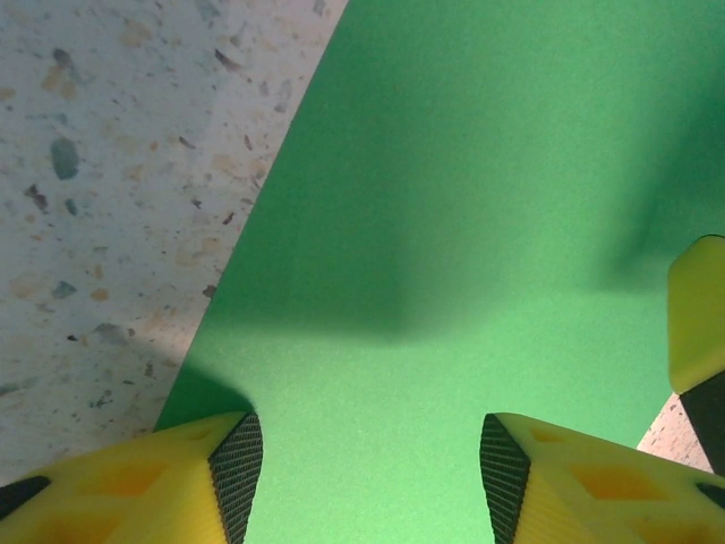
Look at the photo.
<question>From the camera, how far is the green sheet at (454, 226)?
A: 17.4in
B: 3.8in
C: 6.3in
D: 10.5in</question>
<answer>B</answer>
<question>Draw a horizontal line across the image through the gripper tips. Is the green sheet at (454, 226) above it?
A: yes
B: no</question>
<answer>A</answer>
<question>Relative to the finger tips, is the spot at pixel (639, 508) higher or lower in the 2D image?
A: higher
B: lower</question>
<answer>B</answer>
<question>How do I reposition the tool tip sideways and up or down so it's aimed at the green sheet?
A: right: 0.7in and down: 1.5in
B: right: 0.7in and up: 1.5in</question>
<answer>B</answer>
